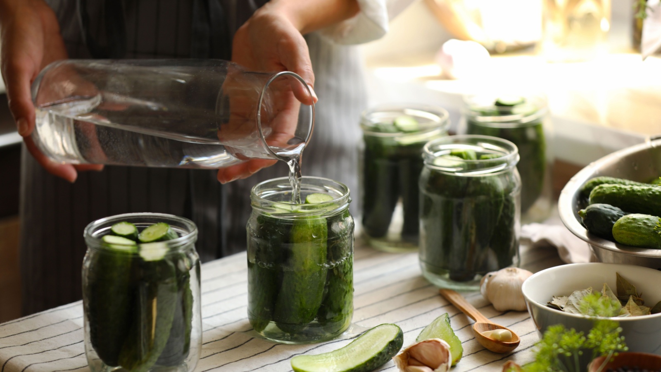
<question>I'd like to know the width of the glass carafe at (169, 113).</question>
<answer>0.100 m.</answer>
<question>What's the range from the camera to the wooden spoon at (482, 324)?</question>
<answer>0.826 m.</answer>
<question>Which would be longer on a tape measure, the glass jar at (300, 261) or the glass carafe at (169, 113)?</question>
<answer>The glass carafe.</answer>
